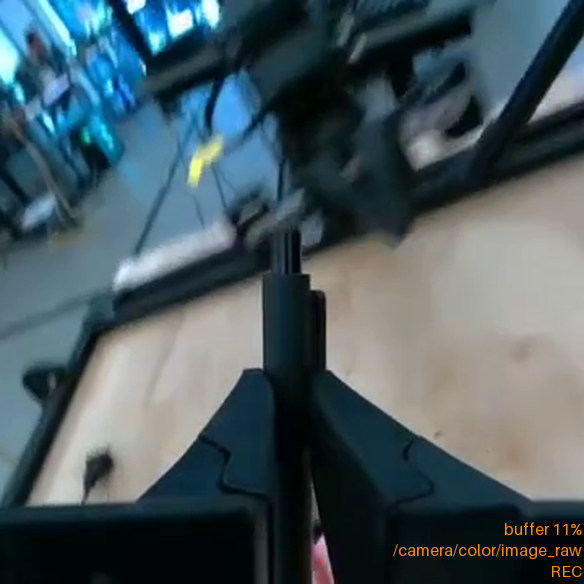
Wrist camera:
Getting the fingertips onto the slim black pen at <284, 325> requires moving 0.002m to the left, 0.015m up and 0.002m back.
